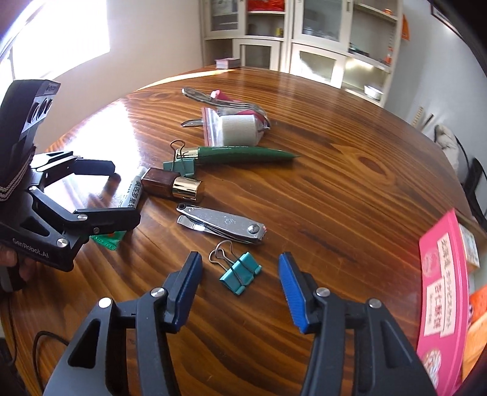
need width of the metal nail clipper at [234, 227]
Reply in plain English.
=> Somewhere near 0.018 meters.
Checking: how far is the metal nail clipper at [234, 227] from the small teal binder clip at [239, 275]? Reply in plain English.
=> I get 0.034 meters.
